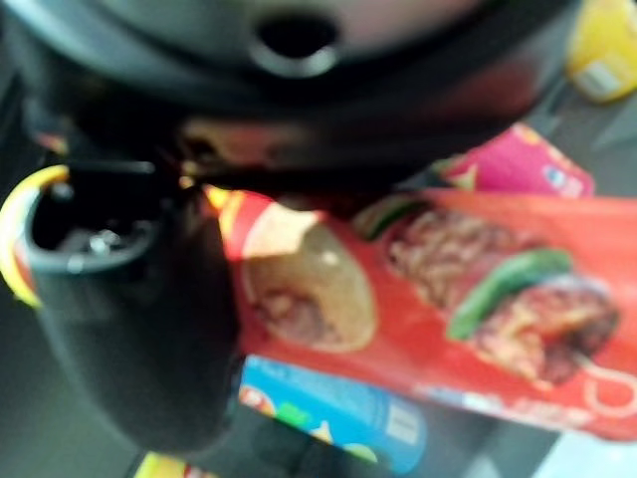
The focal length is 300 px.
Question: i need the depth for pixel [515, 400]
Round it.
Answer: The camera is 7 cm from pixel [515, 400].

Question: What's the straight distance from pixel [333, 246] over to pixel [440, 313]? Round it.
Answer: I get 3 cm.

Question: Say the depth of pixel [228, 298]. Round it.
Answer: 8 cm from the camera.

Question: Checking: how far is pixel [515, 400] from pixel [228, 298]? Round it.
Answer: ~8 cm

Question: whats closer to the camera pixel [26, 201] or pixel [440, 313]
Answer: Pixel [440, 313] is nearer.

